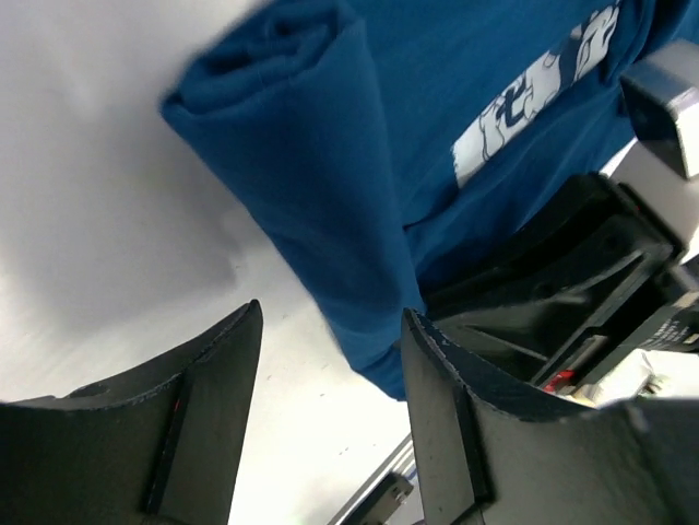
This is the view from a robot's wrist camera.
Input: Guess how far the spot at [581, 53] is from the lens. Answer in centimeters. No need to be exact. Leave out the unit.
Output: 22
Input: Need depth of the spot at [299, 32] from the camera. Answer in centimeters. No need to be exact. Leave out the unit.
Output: 11
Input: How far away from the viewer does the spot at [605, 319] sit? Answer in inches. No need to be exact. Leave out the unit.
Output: 8
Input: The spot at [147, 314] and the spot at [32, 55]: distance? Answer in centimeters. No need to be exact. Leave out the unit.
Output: 8
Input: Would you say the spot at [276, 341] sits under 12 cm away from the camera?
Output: no
